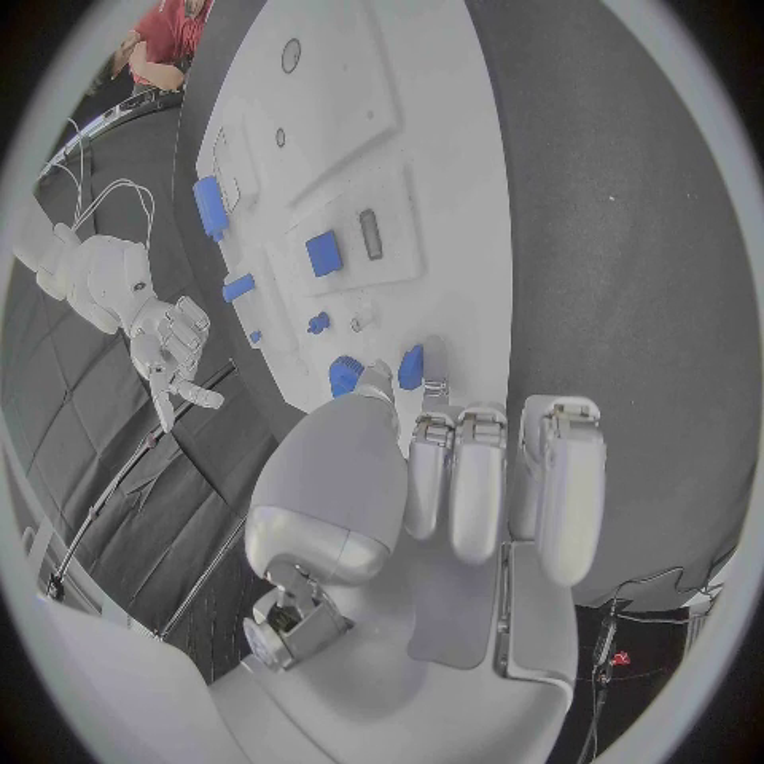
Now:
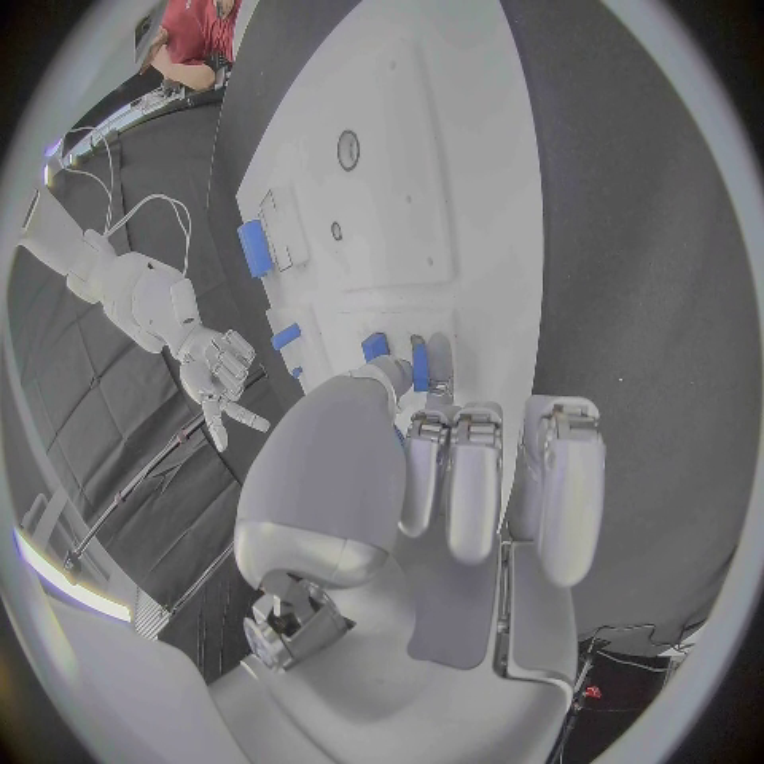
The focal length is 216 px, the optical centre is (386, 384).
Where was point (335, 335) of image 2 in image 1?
[286, 269]
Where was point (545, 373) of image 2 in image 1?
[525, 214]
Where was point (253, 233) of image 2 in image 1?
[209, 189]
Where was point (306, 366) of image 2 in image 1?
[264, 328]
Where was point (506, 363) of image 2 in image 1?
[475, 207]
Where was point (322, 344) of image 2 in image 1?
[275, 288]
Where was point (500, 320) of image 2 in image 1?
[458, 155]
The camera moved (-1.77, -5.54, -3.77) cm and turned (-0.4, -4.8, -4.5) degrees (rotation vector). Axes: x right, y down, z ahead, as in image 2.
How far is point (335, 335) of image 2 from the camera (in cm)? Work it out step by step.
In image 1: (286, 269)
Lens distortion: too large to triangulate
Depth ~ 23.4 cm
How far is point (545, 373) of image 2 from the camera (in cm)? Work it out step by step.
In image 1: (525, 214)
Lens distortion: too large to triangulate
Depth ~ 11.1 cm
